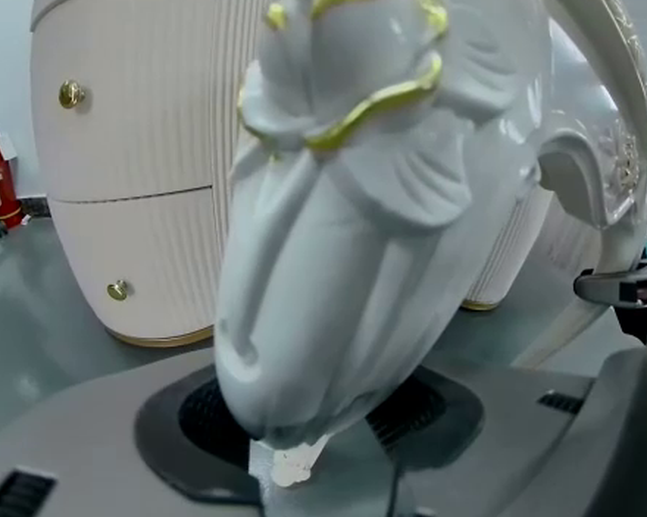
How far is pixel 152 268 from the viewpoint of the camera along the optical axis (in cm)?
18.4

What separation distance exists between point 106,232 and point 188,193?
0.275 feet

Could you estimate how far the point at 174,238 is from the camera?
0.599ft

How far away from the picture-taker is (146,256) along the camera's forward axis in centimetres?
17.4

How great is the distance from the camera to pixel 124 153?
0.121m

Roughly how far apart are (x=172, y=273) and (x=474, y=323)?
480 millimetres

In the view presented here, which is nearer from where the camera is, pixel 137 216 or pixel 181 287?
pixel 137 216

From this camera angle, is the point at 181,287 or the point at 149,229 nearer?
the point at 149,229

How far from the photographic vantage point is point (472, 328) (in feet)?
1.200

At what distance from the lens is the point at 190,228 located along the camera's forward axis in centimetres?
18.9

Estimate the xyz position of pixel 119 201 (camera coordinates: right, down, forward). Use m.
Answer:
(-0.168, -0.043, 0.137)

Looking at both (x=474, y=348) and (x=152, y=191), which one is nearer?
(x=152, y=191)

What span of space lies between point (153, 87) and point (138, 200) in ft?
0.305

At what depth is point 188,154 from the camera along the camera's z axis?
15.5 cm

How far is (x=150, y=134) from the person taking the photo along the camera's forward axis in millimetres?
127

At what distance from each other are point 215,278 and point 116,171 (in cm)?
14.9

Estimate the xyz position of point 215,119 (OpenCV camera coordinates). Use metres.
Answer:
(-0.092, -0.119, 0.156)

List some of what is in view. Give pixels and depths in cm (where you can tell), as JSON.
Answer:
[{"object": "drawer pedestal", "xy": [128, 110], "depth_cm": 10.7}, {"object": "fire extinguisher", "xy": [2, 175]}]
